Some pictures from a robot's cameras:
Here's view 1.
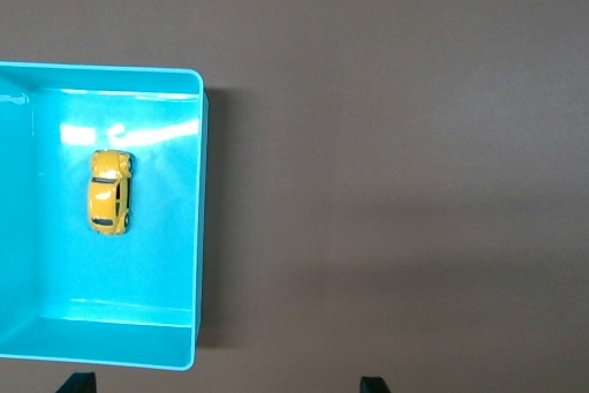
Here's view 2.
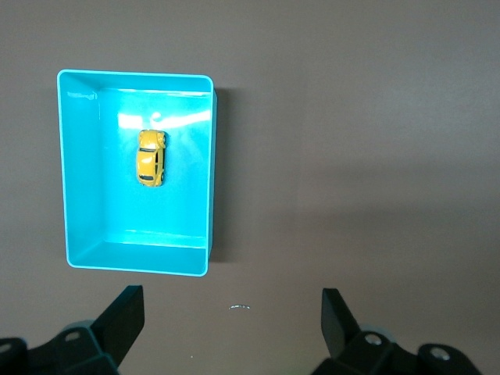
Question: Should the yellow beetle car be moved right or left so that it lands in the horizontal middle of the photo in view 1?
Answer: right

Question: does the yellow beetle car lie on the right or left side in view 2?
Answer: left

